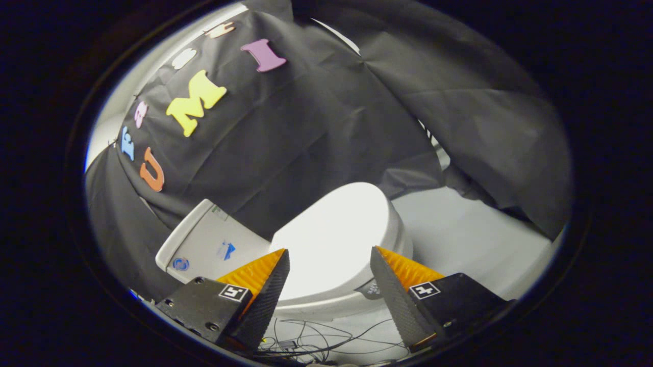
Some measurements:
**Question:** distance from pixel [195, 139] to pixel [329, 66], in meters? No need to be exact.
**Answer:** 0.91 m

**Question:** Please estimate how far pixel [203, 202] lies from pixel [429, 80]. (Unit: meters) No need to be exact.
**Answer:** 0.93 m

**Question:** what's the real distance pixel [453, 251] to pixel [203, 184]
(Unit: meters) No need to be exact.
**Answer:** 1.43 m

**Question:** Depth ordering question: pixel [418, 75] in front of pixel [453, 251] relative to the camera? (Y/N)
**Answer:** Y

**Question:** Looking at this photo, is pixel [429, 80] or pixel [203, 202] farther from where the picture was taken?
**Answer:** pixel [203, 202]

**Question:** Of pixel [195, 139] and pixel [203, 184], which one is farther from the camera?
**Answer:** pixel [203, 184]

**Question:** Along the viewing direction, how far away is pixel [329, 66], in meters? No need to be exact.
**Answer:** 0.62 m

